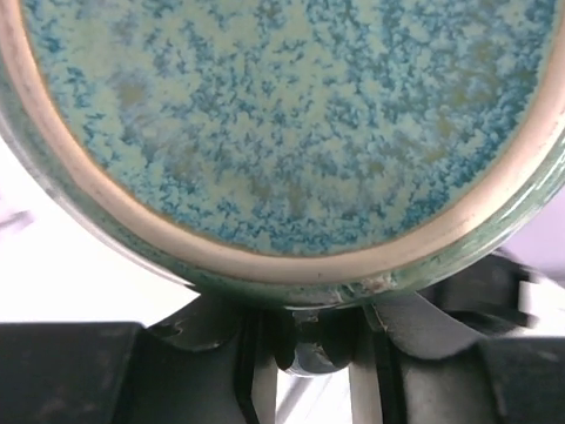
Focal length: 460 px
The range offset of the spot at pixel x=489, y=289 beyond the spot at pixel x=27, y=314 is 5.6 in.
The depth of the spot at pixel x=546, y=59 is 2.7 in.
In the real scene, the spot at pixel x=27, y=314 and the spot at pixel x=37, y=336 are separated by 11.5 in, point to point.
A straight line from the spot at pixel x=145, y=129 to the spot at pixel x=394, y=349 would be 2.1 in long.
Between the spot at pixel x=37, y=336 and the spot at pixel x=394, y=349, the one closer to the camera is the spot at pixel x=37, y=336.
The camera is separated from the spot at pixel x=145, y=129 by 3.1 in.
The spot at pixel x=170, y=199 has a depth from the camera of 3.2 in.
